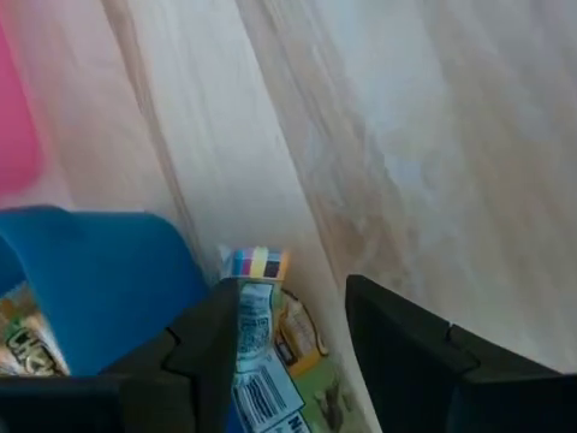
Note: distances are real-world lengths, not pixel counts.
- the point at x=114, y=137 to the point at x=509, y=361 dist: 5.4in
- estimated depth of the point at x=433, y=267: 4.5in
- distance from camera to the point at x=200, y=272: 5.5in
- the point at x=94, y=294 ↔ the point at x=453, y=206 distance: 3.9in
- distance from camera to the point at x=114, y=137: 5.6in
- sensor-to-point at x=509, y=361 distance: 2.5in
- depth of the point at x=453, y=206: 4.4in
